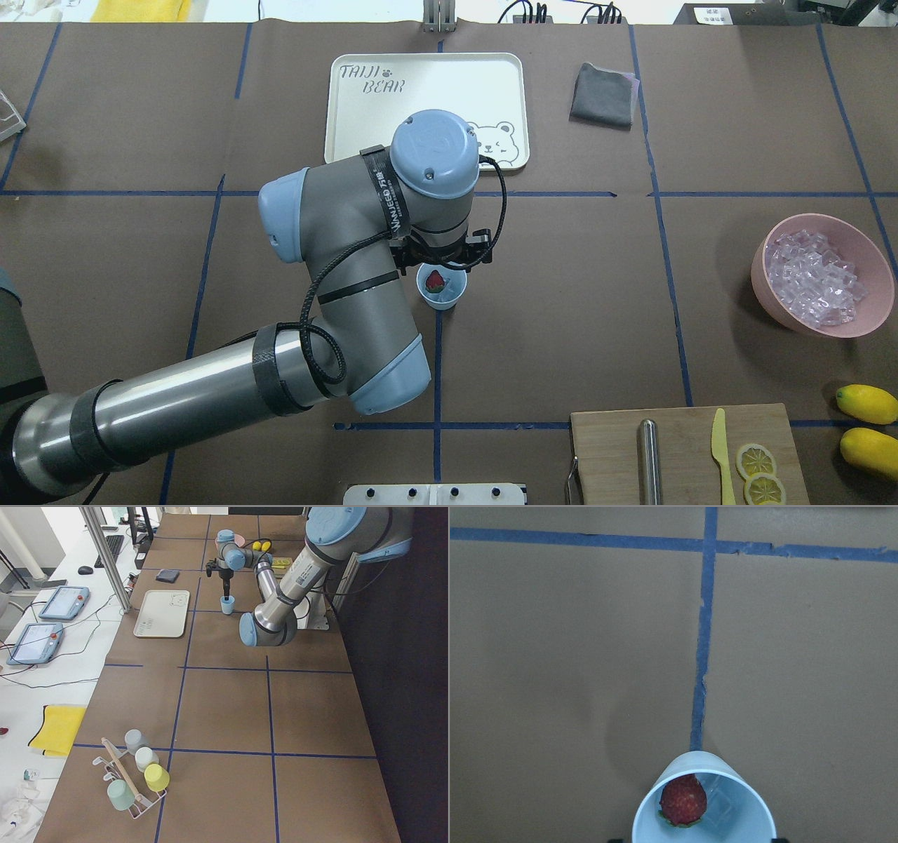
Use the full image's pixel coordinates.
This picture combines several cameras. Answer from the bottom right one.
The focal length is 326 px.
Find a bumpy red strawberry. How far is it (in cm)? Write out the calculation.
Location: (682, 800)
Opposite edges: (661, 813), (704, 791)
Apparent size = √((704 − 661)² + (813 − 791)²) = 48 px
Physical size ≈ 3.4 cm
Distance = focal length × physical size ÷ apparent size = 326 × 3.4 ÷ 48 = 23.1 cm
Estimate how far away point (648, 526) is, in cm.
25.4
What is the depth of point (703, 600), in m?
0.254
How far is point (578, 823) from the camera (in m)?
0.260
